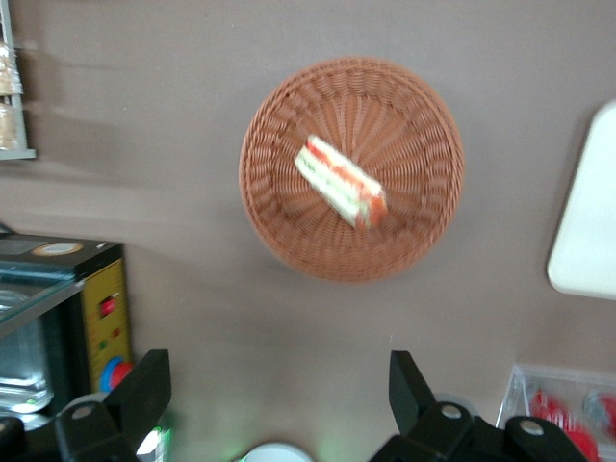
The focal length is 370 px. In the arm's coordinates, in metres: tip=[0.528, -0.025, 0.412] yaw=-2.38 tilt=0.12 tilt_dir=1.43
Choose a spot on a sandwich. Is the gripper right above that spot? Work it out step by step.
Sandwich: at (339, 182)
Spot straight below the gripper: (326, 207)
Error right in the picture ≈ 0.019 m
Error up in the picture ≈ 0.045 m
Picture right, in the arm's axes = (cos(yaw), sin(yaw)) = (cos(-2.38), sin(-2.38)) = (-0.724, -0.690)
Picture up, in the arm's axes = (-sin(yaw), cos(yaw)) = (0.690, -0.724)
Move = error right × picture right + error up × picture up = 0.019 × (-0.724, -0.690) + 0.045 × (0.690, -0.724) = (0.017, -0.046) m
Target = tip + move = (0.528, -0.025) + (0.017, -0.046) = (0.545, -0.071) m
Distance to move = √(0.017² + (-0.046)²) = 0.049 m
Lined up (within 0.02 m)? 0.049 ≥ 0.02, so no
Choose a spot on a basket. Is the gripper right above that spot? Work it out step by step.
Basket: at (404, 126)
Spot straight below the gripper: (326, 207)
Error right in the picture ≈ 0.107 m
Error up in the picture ≈ 0.112 m
Picture right, in the arm's axes = (cos(yaw), sin(yaw)) = (cos(-2.38), sin(-2.38)) = (-0.724, -0.690)
Picture up, in the arm's axes = (-sin(yaw), cos(yaw)) = (0.690, -0.724)
Move = error right × picture right + error up × picture up = 0.107 × (-0.724, -0.690) + 0.112 × (0.690, -0.724) = (0.000, -0.155) m
Target = tip + move = (0.528, -0.025) + (0.000, -0.155) = (0.528, -0.180) m
Distance to move = √(0.000² + (-0.155)²) = 0.155 m
Lined up (within 0.02 m)? 0.155 ≥ 0.02, so no
